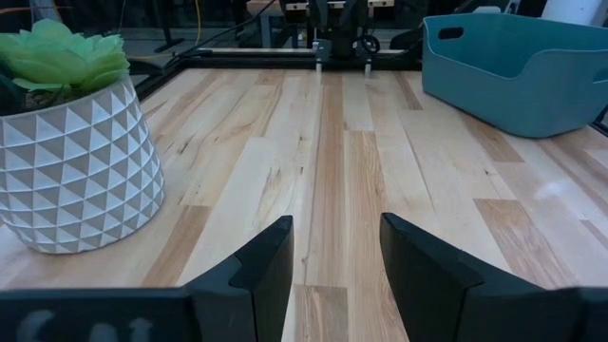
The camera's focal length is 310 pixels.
the spot at pixel [311, 316] camera depth ... 0.217 m.
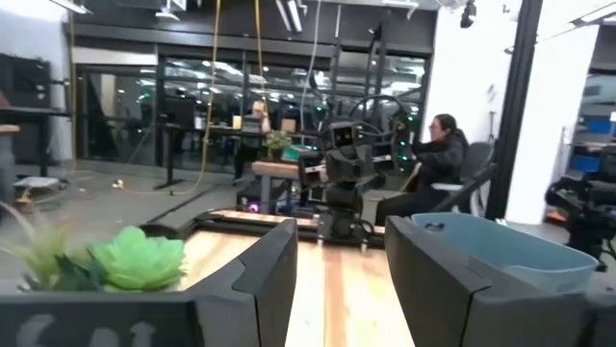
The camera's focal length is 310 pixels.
the spot at pixel [461, 311] camera depth ... 0.061 m.
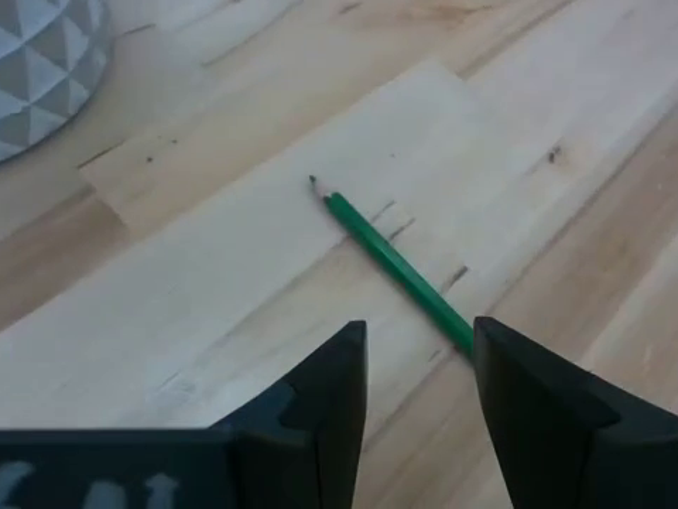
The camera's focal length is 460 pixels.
the spot at pixel [310, 267] camera depth ... 0.162 m.
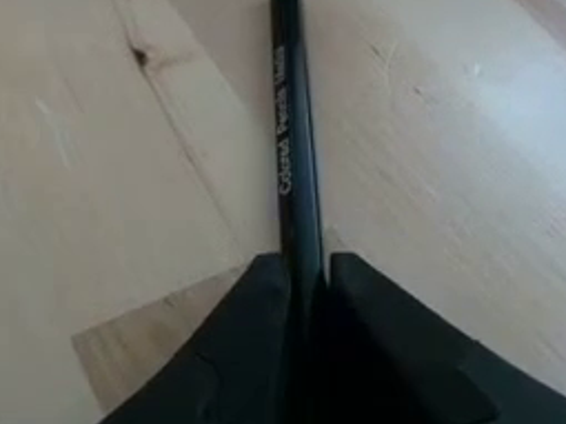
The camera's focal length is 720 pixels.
the spot at pixel [245, 216] camera depth ... 0.096 m.
